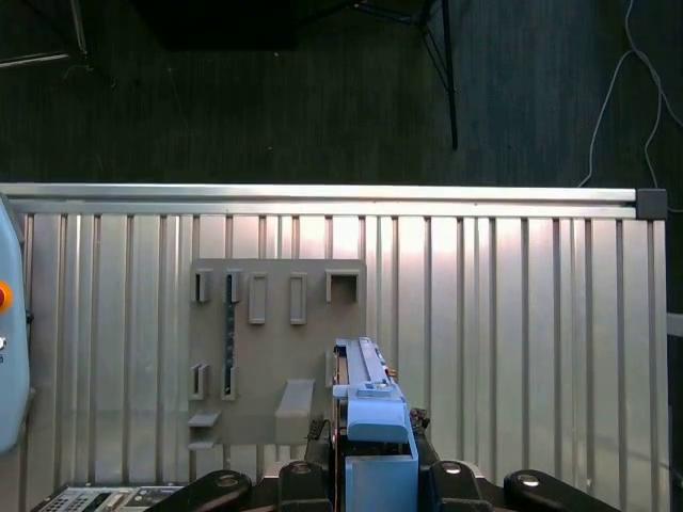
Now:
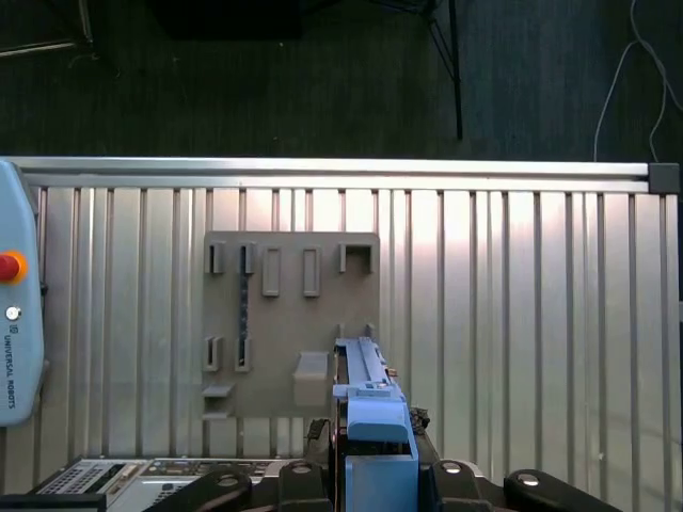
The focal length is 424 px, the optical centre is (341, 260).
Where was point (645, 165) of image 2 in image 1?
[632, 191]
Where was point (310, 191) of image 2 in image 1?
[296, 217]
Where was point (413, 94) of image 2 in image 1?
[408, 104]
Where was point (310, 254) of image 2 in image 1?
[296, 282]
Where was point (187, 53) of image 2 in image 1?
[182, 63]
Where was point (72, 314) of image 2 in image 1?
[58, 341]
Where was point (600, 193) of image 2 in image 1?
[587, 219]
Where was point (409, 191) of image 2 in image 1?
[396, 217]
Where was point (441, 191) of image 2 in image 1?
[428, 217]
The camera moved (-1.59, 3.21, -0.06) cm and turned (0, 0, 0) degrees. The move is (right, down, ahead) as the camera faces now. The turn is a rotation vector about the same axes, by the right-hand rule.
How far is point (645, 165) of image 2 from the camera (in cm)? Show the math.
Match in image 1: (632, 191)
Lens distortion: small
Corrected for the turn = (632, 191) rotated by (0, 0, 0) degrees = (632, 191)
Disparity in y = 191 - 165 = 26 px
Pixels from centre = 191 - 260 = -69 px
Depth = (focal length * move down - pixels from centre * move ahead) / disparity = (424 * 3.21 - (-69) * (-0.06)) / 26 = (1361.04 - 4.14) / 26 = 1356.9 / 26 = 52.2 cm
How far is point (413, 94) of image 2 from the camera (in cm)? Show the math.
Match in image 1: (408, 104)
Lens distortion: small
Corrected for the turn = (408, 104) rotated by (0, 0, 0) degrees = (408, 104)
Disparity in y = 104 - 94 = 10 px
Pixels from centre = 104 - 260 = -156 px
Depth = (focal length * move down - pixels from centre * move ahead) / disparity = (424 * 3.21 - (-156) * (-0.06)) / 10 = (1361.04 - 9.36) / 10 = 1351.68 / 10 = 135.2 cm
